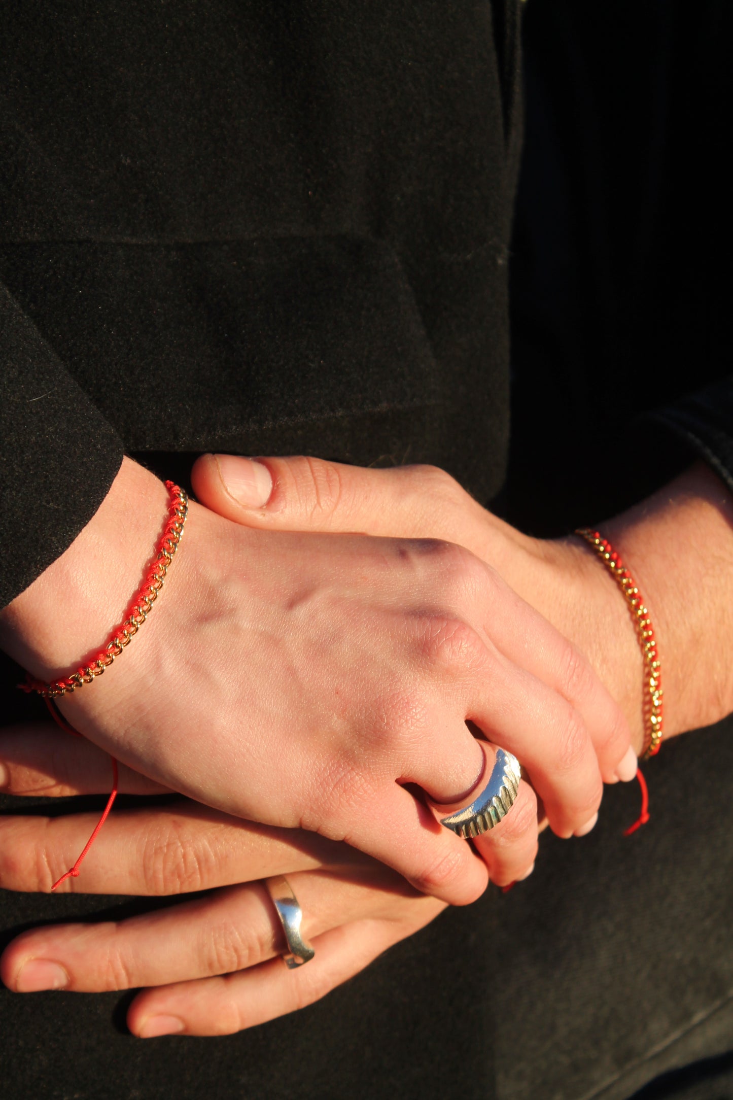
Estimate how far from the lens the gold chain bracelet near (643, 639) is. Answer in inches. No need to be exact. 12 in
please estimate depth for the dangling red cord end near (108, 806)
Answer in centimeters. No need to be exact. 25 cm
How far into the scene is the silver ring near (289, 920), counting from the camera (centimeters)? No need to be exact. 27 cm
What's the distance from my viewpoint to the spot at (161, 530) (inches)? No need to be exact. 9 in
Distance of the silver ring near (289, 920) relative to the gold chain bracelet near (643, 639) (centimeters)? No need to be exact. 12 cm
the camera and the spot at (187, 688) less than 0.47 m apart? yes
